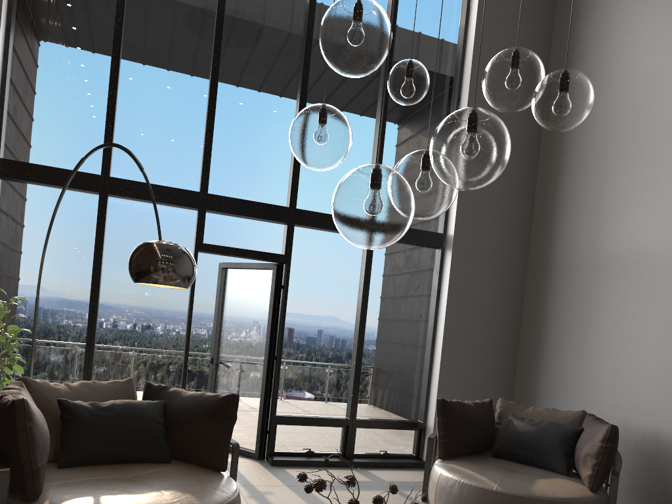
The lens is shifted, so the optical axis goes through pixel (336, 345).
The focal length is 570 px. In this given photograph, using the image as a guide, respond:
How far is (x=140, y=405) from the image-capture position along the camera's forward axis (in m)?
3.67

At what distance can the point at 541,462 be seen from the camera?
464 centimetres

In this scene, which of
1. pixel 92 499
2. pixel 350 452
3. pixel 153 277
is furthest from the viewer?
pixel 350 452

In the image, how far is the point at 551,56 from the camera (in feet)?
20.6

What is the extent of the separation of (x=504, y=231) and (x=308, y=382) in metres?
2.69

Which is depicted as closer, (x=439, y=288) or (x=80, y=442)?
(x=80, y=442)

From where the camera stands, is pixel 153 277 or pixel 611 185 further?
pixel 611 185

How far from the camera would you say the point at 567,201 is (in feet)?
19.2

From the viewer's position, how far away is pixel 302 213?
566 centimetres

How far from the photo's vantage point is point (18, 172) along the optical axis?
484 centimetres

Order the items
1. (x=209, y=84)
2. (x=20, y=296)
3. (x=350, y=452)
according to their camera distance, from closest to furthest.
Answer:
1. (x=20, y=296)
2. (x=209, y=84)
3. (x=350, y=452)

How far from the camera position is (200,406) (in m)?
3.73

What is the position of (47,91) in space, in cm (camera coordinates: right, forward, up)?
(-250, 497, 220)

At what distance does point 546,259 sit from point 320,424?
294cm

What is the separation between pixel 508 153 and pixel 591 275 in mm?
4220

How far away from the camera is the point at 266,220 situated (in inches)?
219

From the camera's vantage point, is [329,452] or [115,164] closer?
[115,164]

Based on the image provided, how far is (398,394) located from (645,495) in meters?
2.51

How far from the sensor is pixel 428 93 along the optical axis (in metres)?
6.14

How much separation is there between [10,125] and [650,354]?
5716 mm

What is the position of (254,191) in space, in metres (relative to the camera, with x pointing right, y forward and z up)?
(-0.79, 5.60, 1.50)

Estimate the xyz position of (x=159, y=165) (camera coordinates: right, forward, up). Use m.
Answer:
(-1.63, 5.30, 1.67)

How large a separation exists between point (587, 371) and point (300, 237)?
9.98 feet
